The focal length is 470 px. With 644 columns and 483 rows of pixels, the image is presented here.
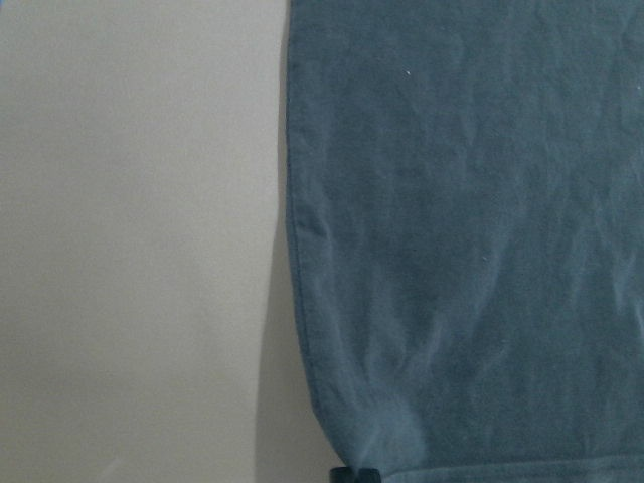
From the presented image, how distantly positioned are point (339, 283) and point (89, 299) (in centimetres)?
9.6

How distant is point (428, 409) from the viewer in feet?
0.64

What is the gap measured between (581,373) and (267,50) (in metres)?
0.21

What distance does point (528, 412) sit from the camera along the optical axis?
210mm

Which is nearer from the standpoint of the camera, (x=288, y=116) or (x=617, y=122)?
(x=288, y=116)

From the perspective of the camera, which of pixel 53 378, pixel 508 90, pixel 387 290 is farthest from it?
pixel 508 90

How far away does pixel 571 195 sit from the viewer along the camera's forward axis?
9.46 inches

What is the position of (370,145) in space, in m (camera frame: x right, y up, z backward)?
(0.022, 0.045, -0.214)

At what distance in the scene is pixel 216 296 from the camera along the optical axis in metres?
0.18

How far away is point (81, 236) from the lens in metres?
0.17

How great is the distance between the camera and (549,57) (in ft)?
0.83

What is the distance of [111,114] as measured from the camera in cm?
18.6

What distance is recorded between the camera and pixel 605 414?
0.22 metres

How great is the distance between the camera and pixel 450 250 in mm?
214

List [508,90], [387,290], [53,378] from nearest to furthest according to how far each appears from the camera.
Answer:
[53,378] < [387,290] < [508,90]

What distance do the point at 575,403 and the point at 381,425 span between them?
0.330ft

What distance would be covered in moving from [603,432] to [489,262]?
9.6 cm

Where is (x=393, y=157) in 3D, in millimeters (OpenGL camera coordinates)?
(33, 40, -216)

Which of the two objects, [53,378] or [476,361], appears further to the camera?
[476,361]

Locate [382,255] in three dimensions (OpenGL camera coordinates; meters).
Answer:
(0.026, -0.005, -0.204)

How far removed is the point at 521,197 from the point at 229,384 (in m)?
0.16

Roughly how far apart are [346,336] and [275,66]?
4.82 inches

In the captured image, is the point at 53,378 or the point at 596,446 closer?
the point at 53,378
